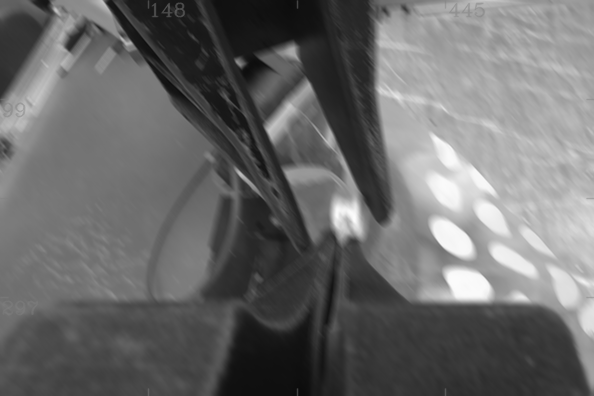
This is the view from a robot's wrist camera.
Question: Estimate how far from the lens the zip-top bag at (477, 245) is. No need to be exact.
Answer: 8 inches

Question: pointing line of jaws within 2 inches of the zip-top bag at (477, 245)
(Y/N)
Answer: N

